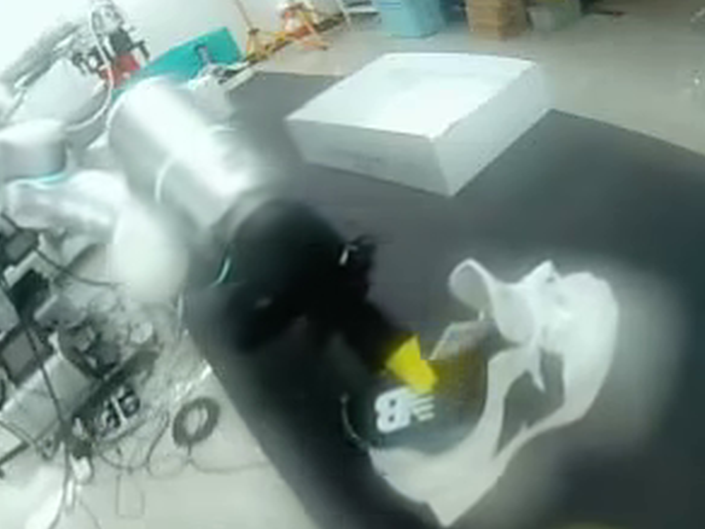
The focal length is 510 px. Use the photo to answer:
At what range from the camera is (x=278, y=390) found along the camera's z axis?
587mm

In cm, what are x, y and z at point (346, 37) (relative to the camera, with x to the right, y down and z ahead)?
(-6.5, -210.8, 438.4)

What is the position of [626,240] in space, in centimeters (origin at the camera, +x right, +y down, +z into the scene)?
(32.8, -4.1, 55.4)

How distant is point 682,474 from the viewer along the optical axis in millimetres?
341

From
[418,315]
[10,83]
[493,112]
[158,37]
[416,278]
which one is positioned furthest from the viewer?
[158,37]

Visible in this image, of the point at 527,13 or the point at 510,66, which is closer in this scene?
the point at 510,66

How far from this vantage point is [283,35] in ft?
15.427

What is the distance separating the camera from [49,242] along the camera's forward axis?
3089 millimetres

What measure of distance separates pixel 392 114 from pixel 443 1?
3.594m

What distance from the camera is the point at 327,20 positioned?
15.853 ft

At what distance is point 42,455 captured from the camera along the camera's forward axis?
186.6cm

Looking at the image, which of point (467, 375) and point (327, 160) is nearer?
point (467, 375)

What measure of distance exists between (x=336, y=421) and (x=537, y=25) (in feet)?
11.149

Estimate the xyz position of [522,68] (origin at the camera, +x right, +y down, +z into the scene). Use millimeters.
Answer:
(272, -332, 767)

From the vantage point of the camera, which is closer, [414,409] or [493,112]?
[414,409]

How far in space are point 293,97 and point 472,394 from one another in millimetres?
1135

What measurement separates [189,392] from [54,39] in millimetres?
1377

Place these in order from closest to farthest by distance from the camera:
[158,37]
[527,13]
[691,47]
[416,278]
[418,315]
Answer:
1. [418,315]
2. [416,278]
3. [691,47]
4. [527,13]
5. [158,37]

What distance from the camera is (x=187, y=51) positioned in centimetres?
190.3

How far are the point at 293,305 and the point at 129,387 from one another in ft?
5.941

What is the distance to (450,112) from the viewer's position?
72.5 cm

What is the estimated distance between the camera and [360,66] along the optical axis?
358.3cm

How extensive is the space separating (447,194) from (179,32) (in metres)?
4.333
